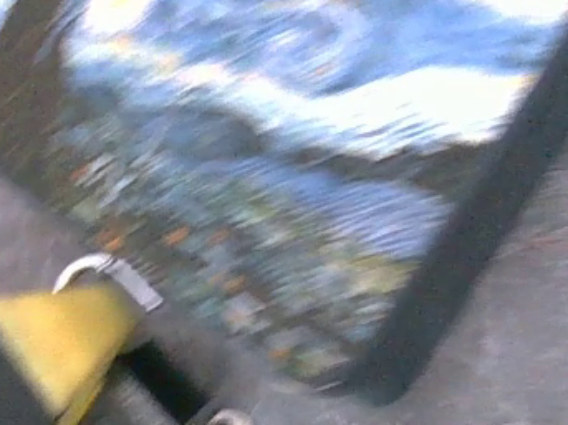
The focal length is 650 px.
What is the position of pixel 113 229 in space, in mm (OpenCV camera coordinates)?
(-42, 4, 157)

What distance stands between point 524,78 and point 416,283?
4.8 cm

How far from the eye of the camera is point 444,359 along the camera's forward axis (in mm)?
193

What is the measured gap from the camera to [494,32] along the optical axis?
14.2 centimetres

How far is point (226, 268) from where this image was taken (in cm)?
14.3

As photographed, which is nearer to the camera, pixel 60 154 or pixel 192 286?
pixel 192 286

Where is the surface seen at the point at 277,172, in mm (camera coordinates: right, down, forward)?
(-2, -9, 147)

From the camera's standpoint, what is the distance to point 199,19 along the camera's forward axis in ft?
0.559

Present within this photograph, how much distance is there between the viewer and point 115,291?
0.631ft

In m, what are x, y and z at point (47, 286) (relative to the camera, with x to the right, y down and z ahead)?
(-0.093, 0.029, 0.249)

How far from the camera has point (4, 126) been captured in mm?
181

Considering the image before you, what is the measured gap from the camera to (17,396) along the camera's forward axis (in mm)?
157

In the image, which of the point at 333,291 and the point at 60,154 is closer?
the point at 333,291

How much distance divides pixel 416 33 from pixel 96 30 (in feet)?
0.293

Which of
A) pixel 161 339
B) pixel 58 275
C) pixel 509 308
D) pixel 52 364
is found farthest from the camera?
pixel 58 275

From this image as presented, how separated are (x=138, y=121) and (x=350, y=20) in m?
0.058

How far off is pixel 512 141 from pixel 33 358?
12.5 cm

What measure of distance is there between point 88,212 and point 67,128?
0.027 m

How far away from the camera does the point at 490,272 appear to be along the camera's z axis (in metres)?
0.198

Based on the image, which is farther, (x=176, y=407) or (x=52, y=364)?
(x=176, y=407)

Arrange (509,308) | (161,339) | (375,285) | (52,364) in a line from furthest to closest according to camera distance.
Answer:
(161,339) → (509,308) → (52,364) → (375,285)

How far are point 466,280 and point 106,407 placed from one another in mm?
130

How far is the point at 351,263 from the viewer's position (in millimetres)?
134
